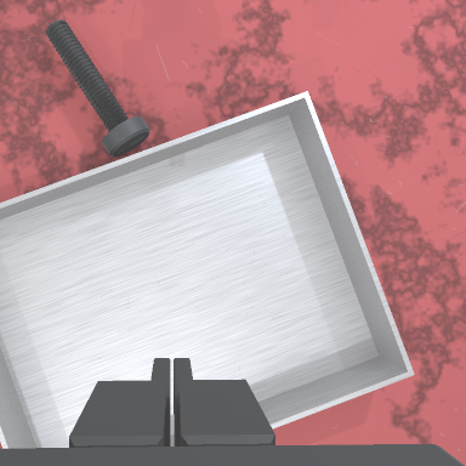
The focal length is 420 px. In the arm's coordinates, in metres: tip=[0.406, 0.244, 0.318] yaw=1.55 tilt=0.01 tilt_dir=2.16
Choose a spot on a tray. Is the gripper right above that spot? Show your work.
Tray: pixel (175, 279)
Spot straight below the gripper: (169, 295)
Gap right in the image ≈ 0.005 m
Gap up in the image ≈ 0.013 m
Image right, in the arm's axes = (cos(yaw), sin(yaw)) = (cos(1.55), sin(1.55)) = (0.021, 1.000)
Image up, in the arm's axes = (-sin(yaw), cos(yaw)) = (-1.000, 0.021)
Move = gap right × image right + gap up × image up = 0.005 × (0.021, 1.000) + 0.013 × (-1.000, 0.021) = (-0.013, 0.005) m
New position = tip + move = (0.406, 0.244) + (-0.013, 0.005) = (0.393, 0.249) m
Length of the move = √((-0.013)² + 0.005²) = 0.014 m
Lined up (within 0.02 m)? 0.014 < 0.02, so yes
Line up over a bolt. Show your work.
Bolt: pixel (97, 92)
Spot straight below the gripper: (169, 295)
Gap right in the image ≈ -0.056 m
Gap up in the image ≈ 0.161 m
Image right, in the arm's axes = (cos(yaw), sin(yaw)) = (cos(1.55), sin(1.55)) = (0.021, 1.000)
Image up, in the arm's axes = (-sin(yaw), cos(yaw)) = (-1.000, 0.021)
Move = gap right × image right + gap up × image up = -0.056 × (0.021, 1.000) + 0.161 × (-1.000, 0.021) = (-0.162, -0.053) m
New position = tip + move = (0.406, 0.244) + (-0.162, -0.053) = (0.244, 0.191) m
Length of the move = √((-0.162)² + (-0.053)²) = 0.170 m
Lined up to begin with (within 0.02 m)? 0.170 ≥ 0.02, so no
